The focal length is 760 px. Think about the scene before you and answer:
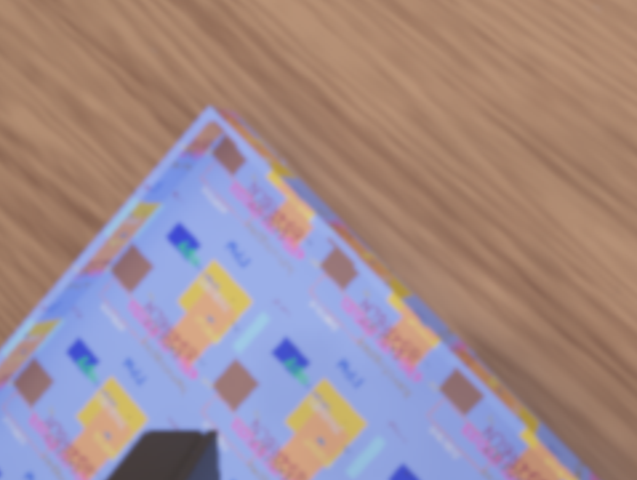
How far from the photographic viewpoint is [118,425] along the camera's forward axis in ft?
0.925

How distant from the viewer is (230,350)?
265 mm

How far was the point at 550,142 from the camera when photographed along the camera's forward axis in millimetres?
225

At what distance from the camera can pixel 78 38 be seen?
0.954 feet

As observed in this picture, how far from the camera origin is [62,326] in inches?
11.43

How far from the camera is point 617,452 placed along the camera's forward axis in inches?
8.67

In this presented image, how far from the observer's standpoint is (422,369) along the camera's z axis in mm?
240

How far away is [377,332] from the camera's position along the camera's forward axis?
24.5cm
